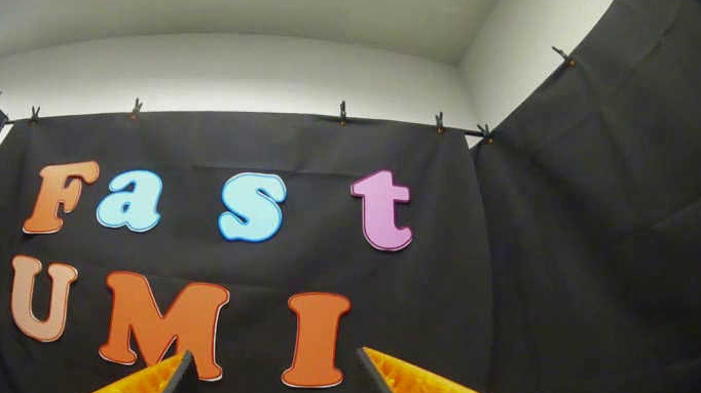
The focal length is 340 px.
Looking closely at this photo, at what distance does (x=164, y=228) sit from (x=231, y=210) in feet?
0.676

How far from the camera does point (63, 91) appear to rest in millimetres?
1685

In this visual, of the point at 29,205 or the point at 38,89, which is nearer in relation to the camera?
the point at 29,205

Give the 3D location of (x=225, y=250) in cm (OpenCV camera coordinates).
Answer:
(-33.6, 16.6, 86.4)

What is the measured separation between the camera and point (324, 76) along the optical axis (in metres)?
2.377

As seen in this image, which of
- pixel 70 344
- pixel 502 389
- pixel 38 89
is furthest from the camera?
pixel 38 89

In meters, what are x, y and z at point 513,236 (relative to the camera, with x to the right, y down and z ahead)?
(0.579, 0.135, 1.085)

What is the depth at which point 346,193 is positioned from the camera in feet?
3.425

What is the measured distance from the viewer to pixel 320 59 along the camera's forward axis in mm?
2447

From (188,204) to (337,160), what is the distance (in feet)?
1.616

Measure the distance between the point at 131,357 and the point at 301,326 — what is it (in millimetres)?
482

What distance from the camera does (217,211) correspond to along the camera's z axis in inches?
35.95

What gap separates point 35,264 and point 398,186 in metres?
1.151

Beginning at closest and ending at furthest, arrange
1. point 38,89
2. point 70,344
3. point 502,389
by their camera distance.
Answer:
point 70,344
point 502,389
point 38,89

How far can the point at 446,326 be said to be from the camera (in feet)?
3.082

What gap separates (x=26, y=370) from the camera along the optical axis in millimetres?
462

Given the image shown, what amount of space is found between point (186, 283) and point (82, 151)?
0.655 metres

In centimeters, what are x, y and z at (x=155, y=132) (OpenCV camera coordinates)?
(-65.3, -27.3, 101.8)

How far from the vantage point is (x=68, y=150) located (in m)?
0.845

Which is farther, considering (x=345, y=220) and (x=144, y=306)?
(x=345, y=220)

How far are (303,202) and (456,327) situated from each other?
0.645 meters

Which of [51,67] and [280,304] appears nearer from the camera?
[280,304]

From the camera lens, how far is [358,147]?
3.733 ft
